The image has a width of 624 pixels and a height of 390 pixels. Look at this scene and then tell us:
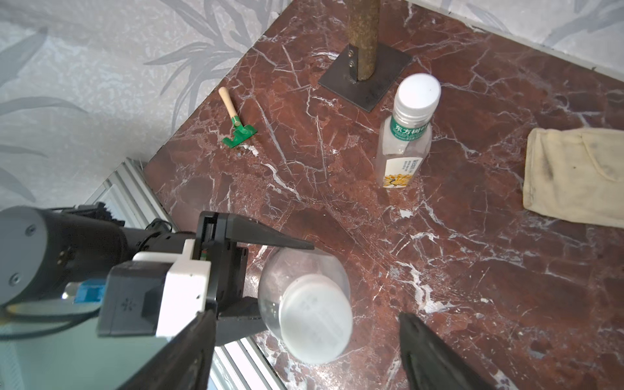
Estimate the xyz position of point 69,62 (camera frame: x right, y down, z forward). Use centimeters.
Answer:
(-46.2, -24.6, 43.0)

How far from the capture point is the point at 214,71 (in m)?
0.628

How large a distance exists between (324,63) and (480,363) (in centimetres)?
58.1

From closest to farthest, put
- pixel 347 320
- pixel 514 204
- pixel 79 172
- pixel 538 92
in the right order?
pixel 347 320 < pixel 514 204 < pixel 538 92 < pixel 79 172

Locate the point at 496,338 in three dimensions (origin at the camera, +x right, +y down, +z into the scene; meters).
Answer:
(0.270, 0.186, 0.309)

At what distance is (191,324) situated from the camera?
0.083m

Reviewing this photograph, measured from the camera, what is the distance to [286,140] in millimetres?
484

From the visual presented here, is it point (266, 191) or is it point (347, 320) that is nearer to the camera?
point (347, 320)

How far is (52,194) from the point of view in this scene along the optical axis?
1.786ft

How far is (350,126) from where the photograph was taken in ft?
1.483

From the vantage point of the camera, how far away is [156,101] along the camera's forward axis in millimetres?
575

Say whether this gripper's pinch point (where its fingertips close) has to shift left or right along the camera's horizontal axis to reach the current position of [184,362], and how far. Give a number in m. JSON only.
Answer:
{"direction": "left", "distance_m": 0.040}

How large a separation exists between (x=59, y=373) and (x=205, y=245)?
0.625 m

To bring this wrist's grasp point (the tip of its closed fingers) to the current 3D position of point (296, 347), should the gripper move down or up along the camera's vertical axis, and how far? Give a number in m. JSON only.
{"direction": "down", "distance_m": 0.021}

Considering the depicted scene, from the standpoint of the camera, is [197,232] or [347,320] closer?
[347,320]

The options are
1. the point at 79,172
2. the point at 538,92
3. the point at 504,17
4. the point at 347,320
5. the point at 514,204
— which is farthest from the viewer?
the point at 79,172

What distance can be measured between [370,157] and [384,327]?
0.901ft

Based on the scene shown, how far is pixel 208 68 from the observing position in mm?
612

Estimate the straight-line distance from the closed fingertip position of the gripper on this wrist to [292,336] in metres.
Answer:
0.023

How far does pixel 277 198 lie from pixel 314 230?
0.331 feet

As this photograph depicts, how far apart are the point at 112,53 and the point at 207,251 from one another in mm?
534

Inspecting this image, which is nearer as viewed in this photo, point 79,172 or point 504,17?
point 504,17

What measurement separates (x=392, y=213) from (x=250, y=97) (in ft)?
1.367

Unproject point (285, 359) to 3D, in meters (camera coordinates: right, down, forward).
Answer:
(-0.033, 0.257, 0.372)

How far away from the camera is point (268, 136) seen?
49.9 cm

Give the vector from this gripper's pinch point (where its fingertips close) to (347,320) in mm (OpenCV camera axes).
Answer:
(22, 10, 21)

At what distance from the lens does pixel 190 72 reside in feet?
1.928
